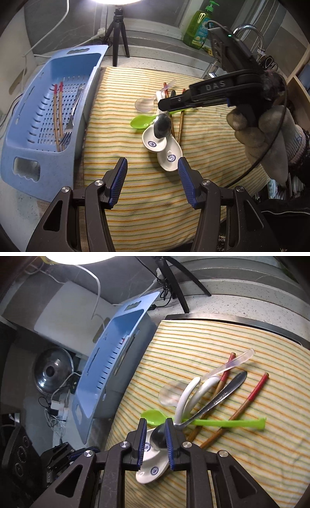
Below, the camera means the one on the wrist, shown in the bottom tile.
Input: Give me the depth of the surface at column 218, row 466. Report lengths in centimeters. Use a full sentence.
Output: The distance between the lens and the surface at column 218, row 466 is 5.5 centimeters.
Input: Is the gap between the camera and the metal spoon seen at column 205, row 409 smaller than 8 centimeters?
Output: No.
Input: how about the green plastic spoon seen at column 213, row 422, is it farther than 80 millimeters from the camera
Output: Yes.
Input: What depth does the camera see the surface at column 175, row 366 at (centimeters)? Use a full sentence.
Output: In camera coordinates, the surface at column 175, row 366 has a depth of 18.9 centimeters.
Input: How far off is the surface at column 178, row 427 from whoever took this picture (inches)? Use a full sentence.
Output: The distance from the camera to the surface at column 178, row 427 is 5.6 inches.
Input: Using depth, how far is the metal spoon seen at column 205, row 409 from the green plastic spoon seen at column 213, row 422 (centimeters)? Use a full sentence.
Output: Between the metal spoon seen at column 205, row 409 and the green plastic spoon seen at column 213, row 422, the distance is 2.1 centimeters.
